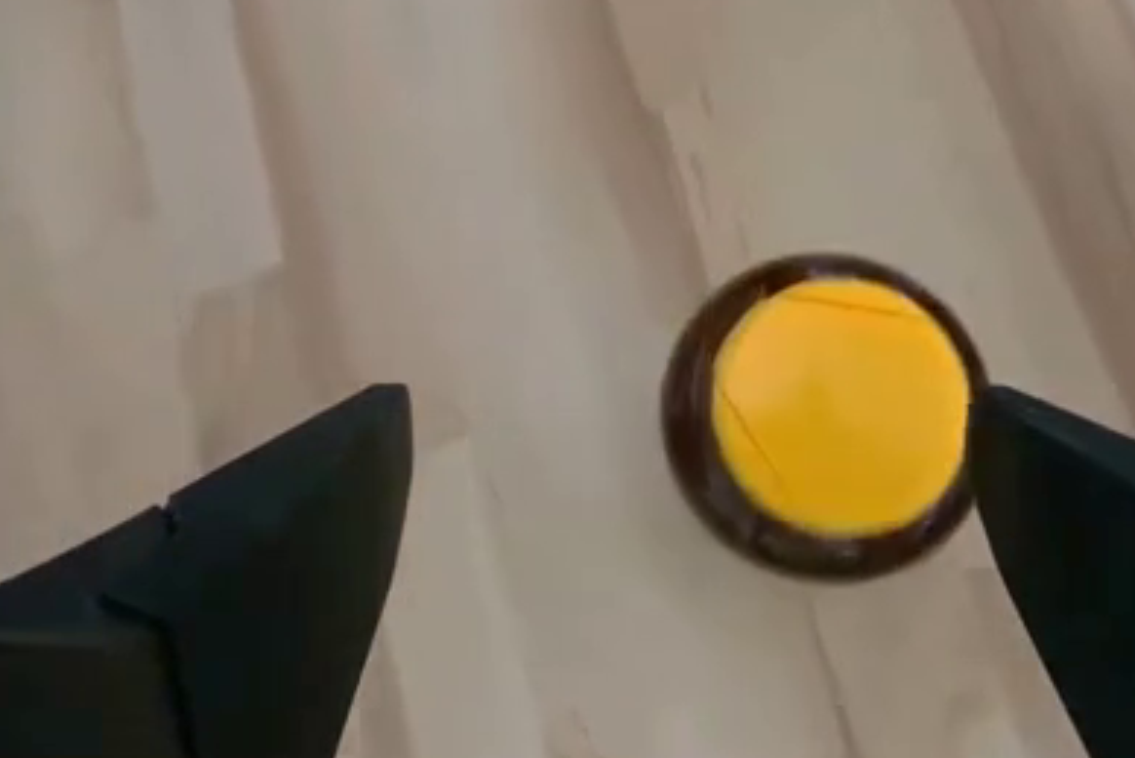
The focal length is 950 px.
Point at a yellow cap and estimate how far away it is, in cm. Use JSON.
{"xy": [841, 373], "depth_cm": 17.2}
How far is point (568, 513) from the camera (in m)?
0.306
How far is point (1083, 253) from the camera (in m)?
0.302
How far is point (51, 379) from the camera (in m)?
0.342
